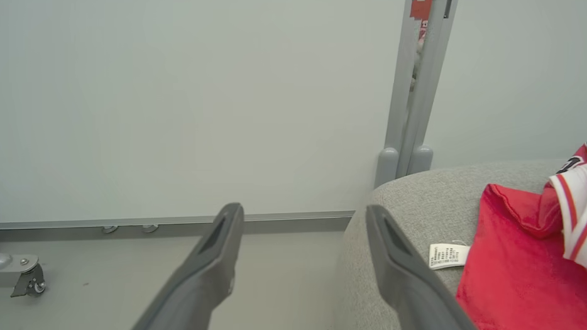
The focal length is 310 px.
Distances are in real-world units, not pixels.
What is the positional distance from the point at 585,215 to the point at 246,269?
1.896 ft

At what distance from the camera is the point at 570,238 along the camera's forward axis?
0.600 feet

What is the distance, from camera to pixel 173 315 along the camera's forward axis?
65mm

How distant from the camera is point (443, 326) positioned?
0.062 m

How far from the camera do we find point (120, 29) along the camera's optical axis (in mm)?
492

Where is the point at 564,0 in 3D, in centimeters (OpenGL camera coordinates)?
(42.6, 25.9, -48.4)

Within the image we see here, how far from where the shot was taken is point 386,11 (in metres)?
0.492

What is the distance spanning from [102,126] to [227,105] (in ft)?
0.788

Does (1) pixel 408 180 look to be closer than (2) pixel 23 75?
Yes

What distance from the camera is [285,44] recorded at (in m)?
0.511

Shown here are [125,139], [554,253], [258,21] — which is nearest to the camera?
[554,253]

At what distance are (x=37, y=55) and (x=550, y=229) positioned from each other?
711mm

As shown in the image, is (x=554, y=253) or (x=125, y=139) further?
(x=125, y=139)

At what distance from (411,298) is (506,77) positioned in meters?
0.614

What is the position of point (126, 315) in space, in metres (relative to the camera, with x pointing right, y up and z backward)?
(-0.318, -0.287, -0.561)

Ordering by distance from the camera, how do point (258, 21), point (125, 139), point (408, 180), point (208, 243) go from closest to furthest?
point (208, 243) → point (408, 180) → point (258, 21) → point (125, 139)

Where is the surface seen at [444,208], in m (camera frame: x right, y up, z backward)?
(0.139, -0.040, -0.283)

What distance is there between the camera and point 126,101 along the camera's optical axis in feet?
1.804

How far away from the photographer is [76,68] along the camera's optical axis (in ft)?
1.703

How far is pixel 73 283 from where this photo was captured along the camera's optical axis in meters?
0.631

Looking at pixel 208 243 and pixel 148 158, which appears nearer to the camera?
pixel 208 243

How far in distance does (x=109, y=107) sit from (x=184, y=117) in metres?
0.133

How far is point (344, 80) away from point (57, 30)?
467 mm
